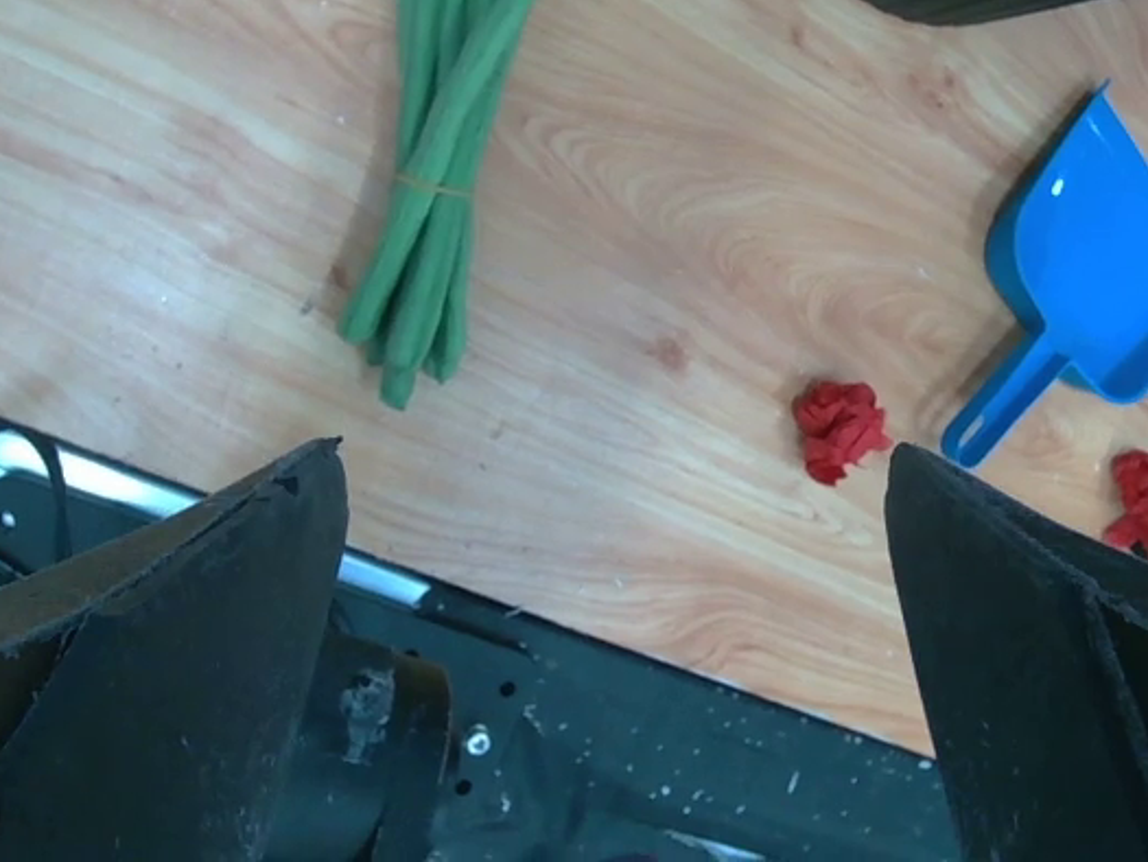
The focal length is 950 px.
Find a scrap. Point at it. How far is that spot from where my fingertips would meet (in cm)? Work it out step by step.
Where the fingertips would meet: at (613, 457), depth: about 14.9 cm
Scrap: at (840, 427), depth: about 38.3 cm
Forward = object depth - fingertip depth = 38.3 - 14.9 = 23.4 cm
Right of the fingertips: about 9.0 cm
Down from the fingertips: about 1.5 cm
Distance = sqrt(forward^2 + right^2 + down^2) = sqrt(23.4^2 + 9.0^2 + 1.5^2) = 25.1 cm
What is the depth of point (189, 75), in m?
0.314
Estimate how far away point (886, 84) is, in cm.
40.7
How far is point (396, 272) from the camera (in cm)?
31.7
